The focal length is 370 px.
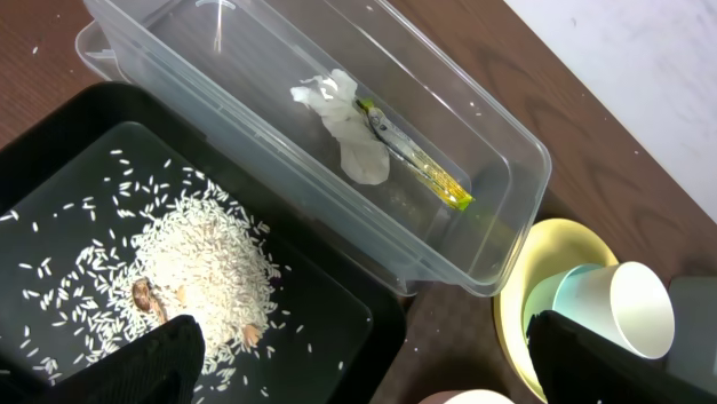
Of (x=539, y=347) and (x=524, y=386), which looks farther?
(x=524, y=386)

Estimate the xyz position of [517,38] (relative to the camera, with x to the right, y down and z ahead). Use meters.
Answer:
(0.198, -0.204, 0.459)

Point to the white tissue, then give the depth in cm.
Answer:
(343, 123), 29.8 cm

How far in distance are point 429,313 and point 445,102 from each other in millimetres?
180

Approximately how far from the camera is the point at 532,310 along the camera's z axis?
0.343m

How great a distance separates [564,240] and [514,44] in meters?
0.246

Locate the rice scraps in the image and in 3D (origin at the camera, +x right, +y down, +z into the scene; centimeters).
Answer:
[201,264], at (-11.1, 4.5, 26.4)

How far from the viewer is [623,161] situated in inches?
19.01

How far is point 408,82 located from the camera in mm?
315

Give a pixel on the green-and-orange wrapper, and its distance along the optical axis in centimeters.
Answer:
(420, 171), 31.4 centimeters

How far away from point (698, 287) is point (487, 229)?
360 millimetres

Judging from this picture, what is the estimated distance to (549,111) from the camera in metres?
0.450

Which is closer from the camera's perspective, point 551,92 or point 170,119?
point 170,119

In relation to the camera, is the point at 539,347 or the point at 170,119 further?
the point at 170,119

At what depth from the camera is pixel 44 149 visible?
233 mm

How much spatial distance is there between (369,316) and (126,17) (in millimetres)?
257

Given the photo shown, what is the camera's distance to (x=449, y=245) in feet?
1.056

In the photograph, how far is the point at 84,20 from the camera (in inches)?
10.81

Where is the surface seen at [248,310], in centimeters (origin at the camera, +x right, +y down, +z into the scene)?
(-8.0, 7.9, 27.0)

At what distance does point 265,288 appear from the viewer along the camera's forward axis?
0.279 metres
